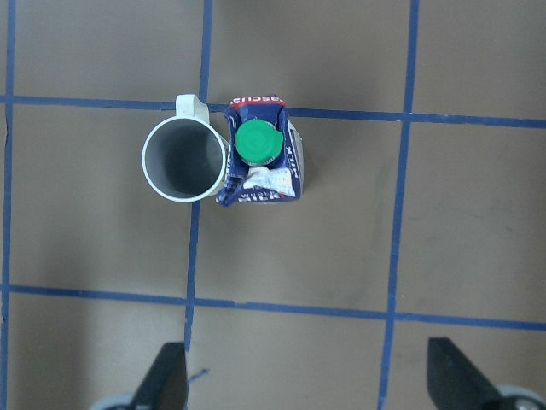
Q1. Is the spot at pixel (x=180, y=364) more distant from the camera than 87 mm? Return a boolean.
A1. True

Q2. What's the distance from my viewpoint to the spot at pixel (x=239, y=118)? Roughly is fine. Reply in plain English.
A2. The camera is 300 mm from the spot at pixel (x=239, y=118).

Q3. If I'm looking through this camera, how far away is the spot at pixel (x=529, y=108)? Roughly is fine. Reply in plain English.
A3. Depth: 456 mm.

Q4. So is the spot at pixel (x=99, y=205) further from the camera than 320 mm, would you say? Return a boolean.
A4. True

Q5. What distance separates the spot at pixel (x=352, y=32) from the camera? Roughly is fine. Reply in plain English.
A5. Looks like 463 mm.

Q6. Calculate the distance from the spot at pixel (x=529, y=108) to the spot at pixel (x=164, y=59). Roughly is fine. Reply in plain English.
A6. Just about 432 mm.

Q7. Give me the range from the camera to the spot at pixel (x=164, y=59). Roughly is fine. Reply in plain English.
A7. Estimated at 477 mm.

Q8. Quick one: depth of the spot at pixel (x=455, y=114)? Roughly is fine. Reply in plain English.
A8. 461 mm.

